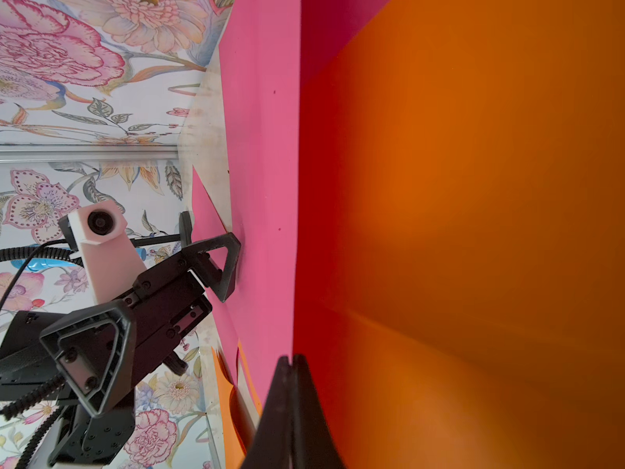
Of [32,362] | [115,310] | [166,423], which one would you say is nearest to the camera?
[115,310]

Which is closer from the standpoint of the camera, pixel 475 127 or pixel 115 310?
pixel 475 127

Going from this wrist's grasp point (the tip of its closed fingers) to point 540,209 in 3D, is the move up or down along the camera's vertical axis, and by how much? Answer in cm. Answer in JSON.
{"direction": "up", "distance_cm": 5.2}

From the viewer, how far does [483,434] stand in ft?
0.264

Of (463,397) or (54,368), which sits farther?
(54,368)

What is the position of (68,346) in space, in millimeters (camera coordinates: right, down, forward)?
(-156, 66, 156)

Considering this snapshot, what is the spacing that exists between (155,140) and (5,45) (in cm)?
40.0

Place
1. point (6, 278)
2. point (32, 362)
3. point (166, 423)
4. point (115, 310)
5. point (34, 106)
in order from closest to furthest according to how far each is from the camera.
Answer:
1. point (115, 310)
2. point (32, 362)
3. point (34, 106)
4. point (6, 278)
5. point (166, 423)

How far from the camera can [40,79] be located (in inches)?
11.12

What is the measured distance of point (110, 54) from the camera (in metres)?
0.252

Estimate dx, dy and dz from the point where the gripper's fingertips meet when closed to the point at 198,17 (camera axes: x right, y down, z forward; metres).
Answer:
(-0.094, -0.226, 0.121)

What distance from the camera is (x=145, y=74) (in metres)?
0.296

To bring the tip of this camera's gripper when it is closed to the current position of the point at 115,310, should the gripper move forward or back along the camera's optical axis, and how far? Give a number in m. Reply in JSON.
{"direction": "forward", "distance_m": 0.044}

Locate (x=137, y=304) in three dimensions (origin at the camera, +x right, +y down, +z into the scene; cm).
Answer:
(-15.1, 5.6, 21.4)

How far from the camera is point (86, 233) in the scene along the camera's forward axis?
19.9 cm

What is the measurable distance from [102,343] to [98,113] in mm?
406

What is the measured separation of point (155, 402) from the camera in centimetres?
72.3

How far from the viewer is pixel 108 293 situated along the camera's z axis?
21.1 cm

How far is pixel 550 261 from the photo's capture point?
60 mm

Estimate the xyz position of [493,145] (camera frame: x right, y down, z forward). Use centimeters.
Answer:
(4.0, -1.9, 6.2)

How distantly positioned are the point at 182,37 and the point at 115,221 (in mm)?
177

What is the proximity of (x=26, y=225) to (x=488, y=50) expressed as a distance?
2.764 ft

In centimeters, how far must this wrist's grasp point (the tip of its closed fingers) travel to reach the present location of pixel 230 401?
31.6

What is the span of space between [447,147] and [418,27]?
0.029 m

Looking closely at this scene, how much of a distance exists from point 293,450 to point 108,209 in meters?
0.238

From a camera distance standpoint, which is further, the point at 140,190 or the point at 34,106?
the point at 140,190

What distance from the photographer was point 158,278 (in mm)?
228
